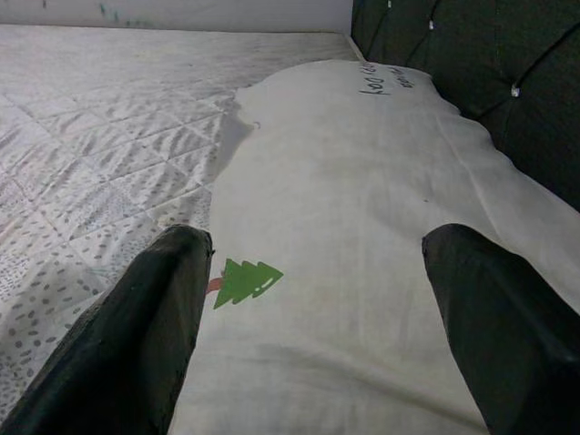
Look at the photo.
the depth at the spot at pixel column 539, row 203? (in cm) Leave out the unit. 28.1
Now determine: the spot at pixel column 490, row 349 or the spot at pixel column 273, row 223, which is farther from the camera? spot at pixel column 273, row 223
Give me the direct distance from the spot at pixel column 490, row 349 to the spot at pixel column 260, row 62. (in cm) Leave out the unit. 104.1
